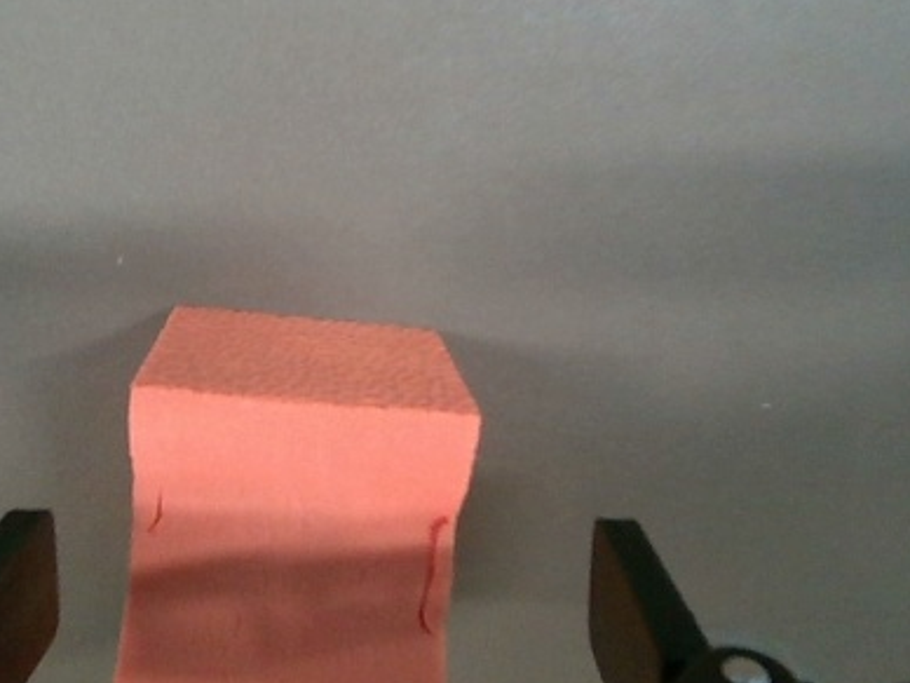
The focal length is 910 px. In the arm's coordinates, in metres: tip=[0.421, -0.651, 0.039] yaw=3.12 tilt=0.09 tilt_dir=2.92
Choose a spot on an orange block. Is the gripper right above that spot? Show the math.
Orange block: at (299, 444)
Spot straight below the gripper: (325, 569)
Offset right in the picture ~ -0.005 m
Offset up in the picture ~ 0.029 m
Picture right, in the arm's axes = (cos(yaw), sin(yaw)) = (cos(3.12), sin(3.12)) = (-1.000, 0.022)
Picture up, in the arm's axes = (-sin(yaw), cos(yaw)) = (-0.022, -1.000)
Move = offset right * picture right + offset up * picture up = -0.005 * (-1.000, 0.022) + 0.029 * (-0.022, -1.000) = (0.004, -0.029) m
Goal = tip + move = (0.421, -0.651) + (0.004, -0.029) = (0.425, -0.680) m
Length of the move = sqrt(0.004**2 + (-0.029)**2) = 0.029 m
Lined up (within 0.02 m)? 0.029 >= 0.02, so no
